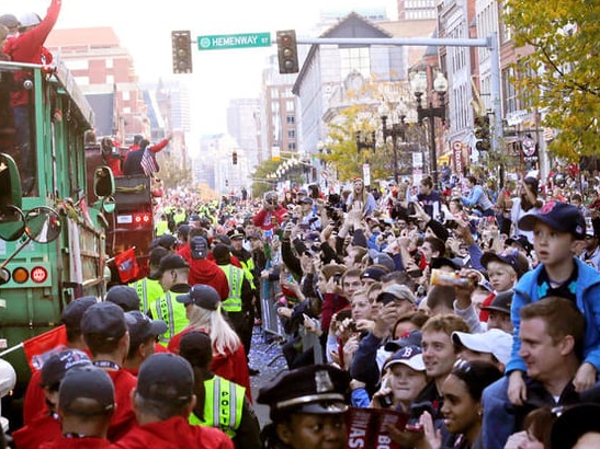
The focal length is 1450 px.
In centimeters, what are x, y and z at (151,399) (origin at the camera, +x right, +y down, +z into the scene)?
(-57, 68, 562)

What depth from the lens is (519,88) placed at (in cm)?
2102

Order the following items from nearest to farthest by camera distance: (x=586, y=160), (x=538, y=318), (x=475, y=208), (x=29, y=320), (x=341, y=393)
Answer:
(x=341, y=393)
(x=538, y=318)
(x=29, y=320)
(x=475, y=208)
(x=586, y=160)

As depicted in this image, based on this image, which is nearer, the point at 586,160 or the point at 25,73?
the point at 25,73

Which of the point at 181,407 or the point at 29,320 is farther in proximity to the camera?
the point at 29,320

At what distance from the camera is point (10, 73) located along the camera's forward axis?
13.3 m

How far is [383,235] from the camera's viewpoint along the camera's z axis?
69.2 feet

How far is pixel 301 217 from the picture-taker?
3380cm

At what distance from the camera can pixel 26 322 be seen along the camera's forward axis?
511 inches

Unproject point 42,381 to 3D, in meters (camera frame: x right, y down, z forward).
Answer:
(-1.16, 0.71, 6.53)

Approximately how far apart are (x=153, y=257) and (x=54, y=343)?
6104 mm

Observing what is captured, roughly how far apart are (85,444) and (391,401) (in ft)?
8.66

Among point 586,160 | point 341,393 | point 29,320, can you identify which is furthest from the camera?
point 586,160

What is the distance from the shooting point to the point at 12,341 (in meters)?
12.9

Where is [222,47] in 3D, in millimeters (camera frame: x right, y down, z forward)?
(-1723, -3921, 32104)

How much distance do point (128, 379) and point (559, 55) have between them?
13.8 m

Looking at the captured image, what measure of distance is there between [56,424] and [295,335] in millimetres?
11341

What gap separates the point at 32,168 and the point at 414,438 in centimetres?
812

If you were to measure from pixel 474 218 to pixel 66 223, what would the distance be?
8392mm

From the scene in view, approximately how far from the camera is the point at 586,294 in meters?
7.08

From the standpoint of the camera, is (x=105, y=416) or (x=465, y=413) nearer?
(x=105, y=416)

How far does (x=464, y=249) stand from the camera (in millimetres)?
16364

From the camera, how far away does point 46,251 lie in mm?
13183
